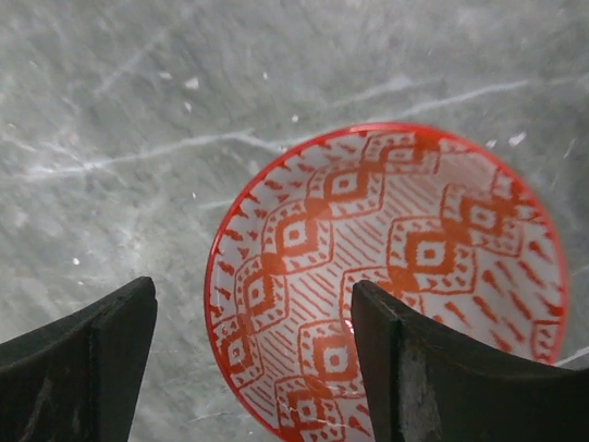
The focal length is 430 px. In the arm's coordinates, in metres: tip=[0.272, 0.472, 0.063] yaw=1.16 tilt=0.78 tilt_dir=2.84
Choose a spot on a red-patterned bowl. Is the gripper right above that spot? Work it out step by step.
Red-patterned bowl: at (403, 207)
Spot straight below the gripper: (268, 269)
Gap right in the image ≈ 0.054 m
Gap up in the image ≈ 0.026 m
Image right, in the arm's axes = (cos(yaw), sin(yaw)) = (cos(1.16), sin(1.16)) = (0.399, 0.917)
Image up, in the arm's axes = (-sin(yaw), cos(yaw)) = (-0.917, 0.399)
Move = gap right * image right + gap up * image up = 0.054 * (0.399, 0.917) + 0.026 * (-0.917, 0.399) = (-0.002, 0.060) m
Goal = tip + move = (0.272, 0.472) + (-0.002, 0.060) = (0.270, 0.532) m
Length of the move = sqrt((-0.002)^2 + 0.060^2) = 0.060 m
Lined up (within 0.02 m)? 0.060 >= 0.02, so no
